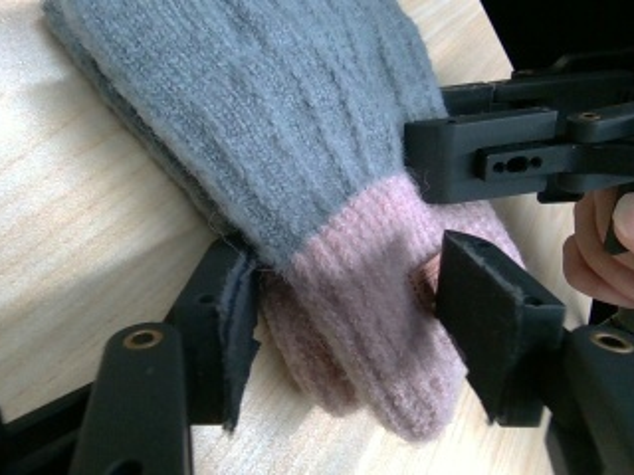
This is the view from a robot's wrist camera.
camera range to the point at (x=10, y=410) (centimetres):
7.5
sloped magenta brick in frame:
No
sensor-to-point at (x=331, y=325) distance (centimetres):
10.1
